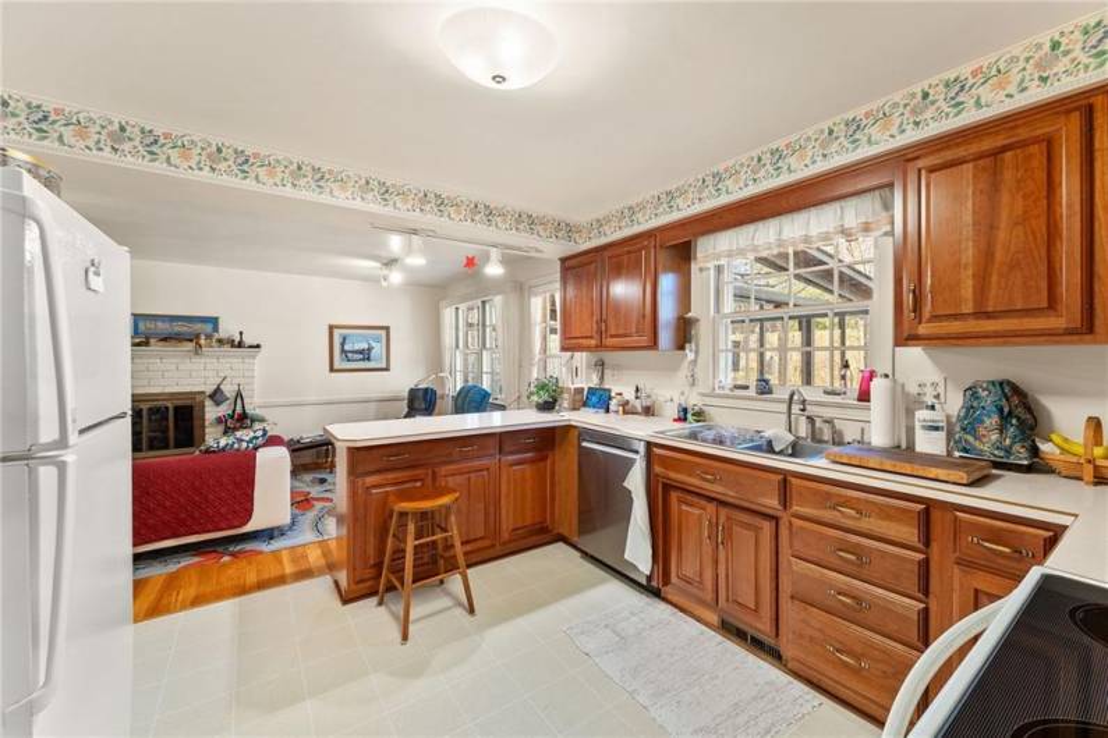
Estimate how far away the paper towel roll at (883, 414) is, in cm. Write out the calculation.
Edges: (885, 373), (885, 447)
True size ≈ 32.8 cm
Size in pixels = 447 - 373 = 74 px
Focal length ≈ 460 px
Distance = focal length * true size / size in pixels = 460 * 32.8 / 74 = 203.9 cm
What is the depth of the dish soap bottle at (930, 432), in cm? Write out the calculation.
Edges: (930, 402), (931, 454)
True size ≈ 21.4 cm
Size in pixels = sqrt((931 - 930)^2 + (454 - 402)^2) = 52 px
Distance = focal length * true size / size in pixels = 460 * 21.4 / 52 = 189.3 cm
